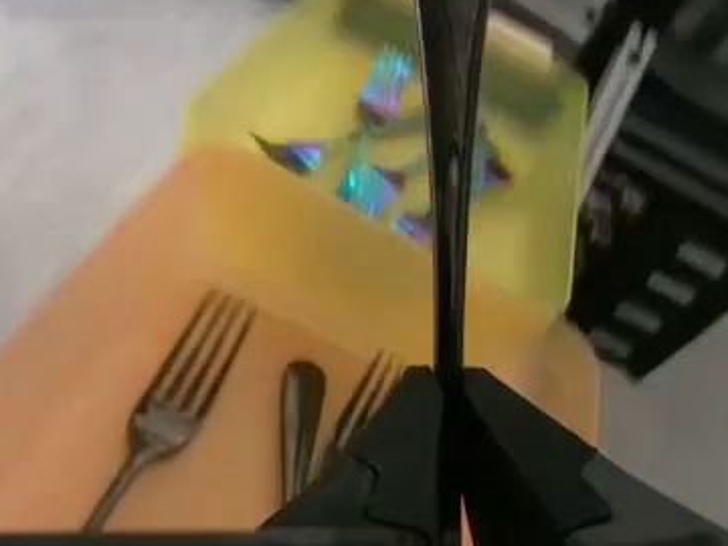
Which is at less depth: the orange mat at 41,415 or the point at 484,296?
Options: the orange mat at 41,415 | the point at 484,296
the orange mat at 41,415
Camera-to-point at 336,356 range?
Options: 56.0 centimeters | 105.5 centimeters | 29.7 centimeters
29.7 centimeters
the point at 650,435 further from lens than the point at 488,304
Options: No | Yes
Yes
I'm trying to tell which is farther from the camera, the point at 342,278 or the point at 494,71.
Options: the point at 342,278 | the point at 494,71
the point at 494,71
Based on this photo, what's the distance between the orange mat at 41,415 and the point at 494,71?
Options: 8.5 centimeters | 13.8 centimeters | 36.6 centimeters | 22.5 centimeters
36.6 centimeters
